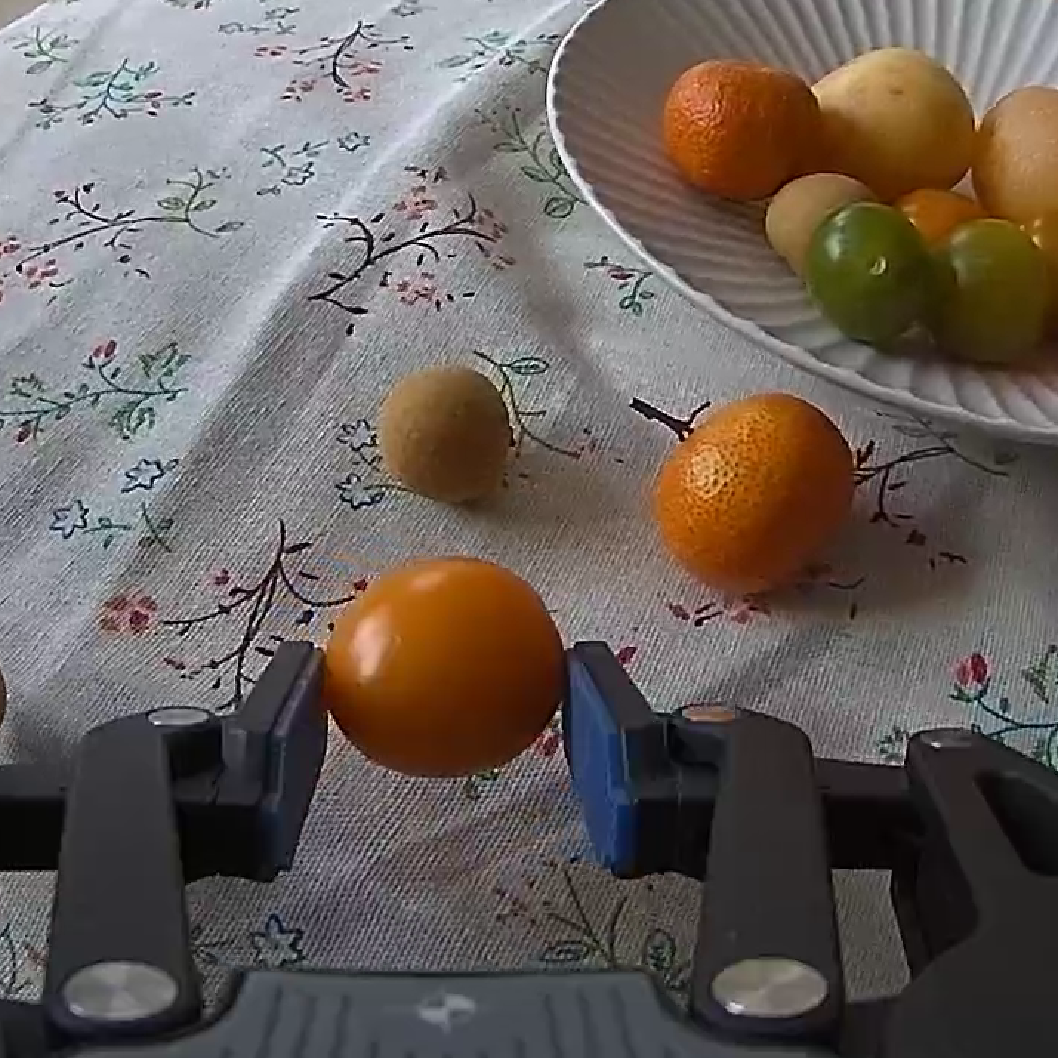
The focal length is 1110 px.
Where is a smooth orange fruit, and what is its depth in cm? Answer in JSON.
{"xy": [750, 500], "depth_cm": 18.0}
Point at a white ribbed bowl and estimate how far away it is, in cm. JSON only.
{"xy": [808, 12], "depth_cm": 30.5}
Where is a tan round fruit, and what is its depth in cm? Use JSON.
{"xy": [1055, 153], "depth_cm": 22.6}
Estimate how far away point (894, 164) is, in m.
0.238
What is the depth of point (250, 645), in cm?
19.6
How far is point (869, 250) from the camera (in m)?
0.200
